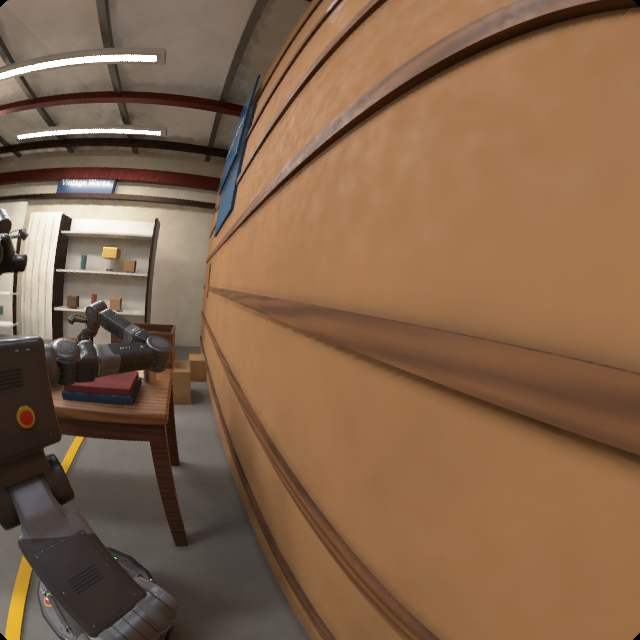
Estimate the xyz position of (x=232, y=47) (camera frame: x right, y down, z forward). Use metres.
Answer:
(-0.964, -3.001, 1.763)

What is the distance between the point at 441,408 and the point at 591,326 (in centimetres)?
20.2

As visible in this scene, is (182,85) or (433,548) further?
(182,85)

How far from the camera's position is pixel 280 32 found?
159.4 centimetres

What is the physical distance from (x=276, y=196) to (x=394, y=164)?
686mm

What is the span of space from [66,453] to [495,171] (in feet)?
8.429

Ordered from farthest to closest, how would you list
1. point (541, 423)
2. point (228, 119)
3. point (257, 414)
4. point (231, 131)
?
point (231, 131), point (228, 119), point (257, 414), point (541, 423)

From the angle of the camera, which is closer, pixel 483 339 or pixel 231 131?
pixel 483 339

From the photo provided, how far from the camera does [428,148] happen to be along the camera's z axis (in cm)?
32.3

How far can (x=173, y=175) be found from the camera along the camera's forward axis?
4.253 meters

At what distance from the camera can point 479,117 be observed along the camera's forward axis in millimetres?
237

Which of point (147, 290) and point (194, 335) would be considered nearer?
point (147, 290)

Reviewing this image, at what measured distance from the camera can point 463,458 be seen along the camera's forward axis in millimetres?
258

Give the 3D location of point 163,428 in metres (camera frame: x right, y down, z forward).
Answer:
(-0.588, 0.408, 0.839)

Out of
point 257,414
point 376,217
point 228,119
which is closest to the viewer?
point 376,217

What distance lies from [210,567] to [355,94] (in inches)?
73.23

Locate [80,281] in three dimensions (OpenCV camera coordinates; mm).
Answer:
(-3946, -634, 3177)

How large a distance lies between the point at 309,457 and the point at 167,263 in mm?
5278

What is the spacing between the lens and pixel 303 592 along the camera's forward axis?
23.04 inches

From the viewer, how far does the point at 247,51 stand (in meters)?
1.858

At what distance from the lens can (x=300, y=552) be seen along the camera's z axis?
2.047 ft

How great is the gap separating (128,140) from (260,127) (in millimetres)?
3989

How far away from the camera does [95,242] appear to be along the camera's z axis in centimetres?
322.0
